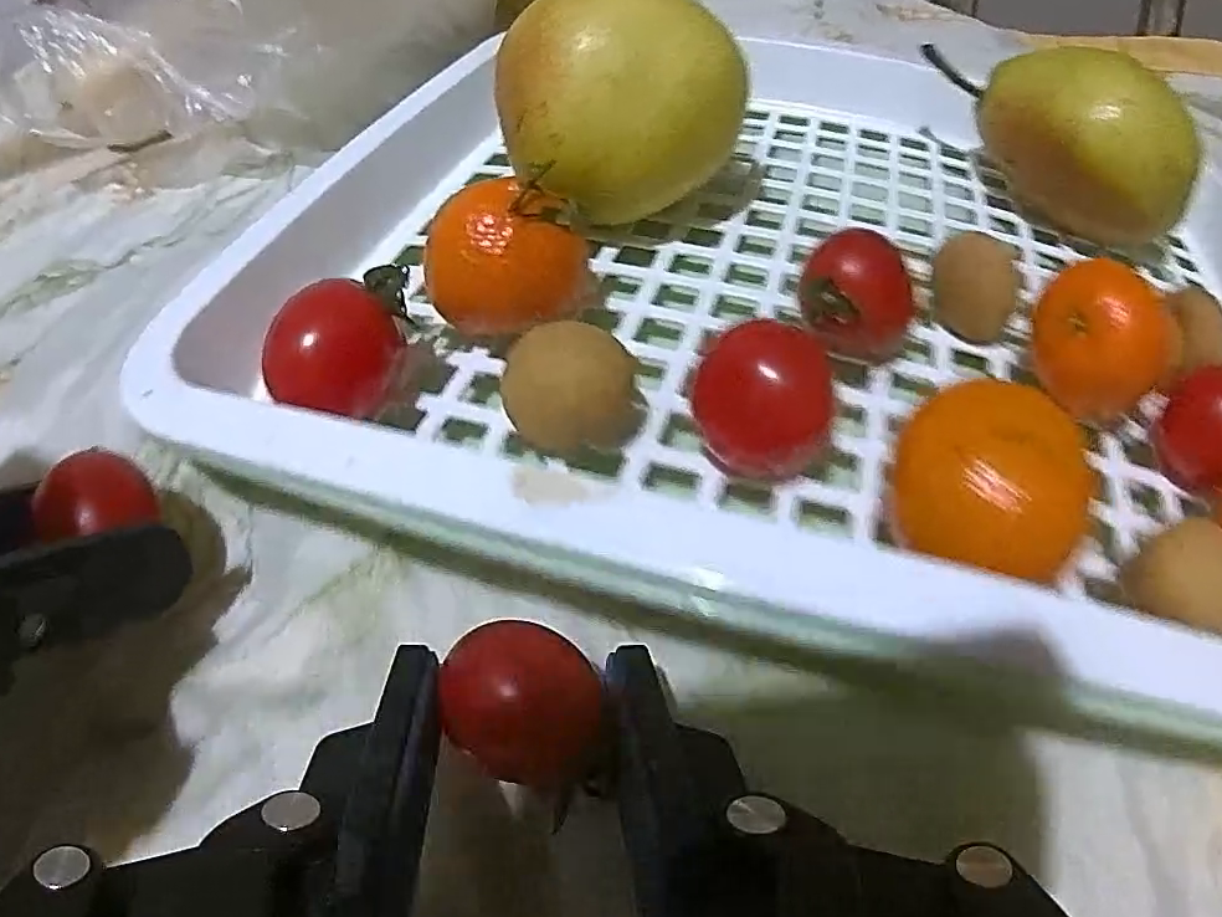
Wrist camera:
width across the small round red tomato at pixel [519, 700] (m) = 0.028
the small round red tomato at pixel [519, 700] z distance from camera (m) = 0.105
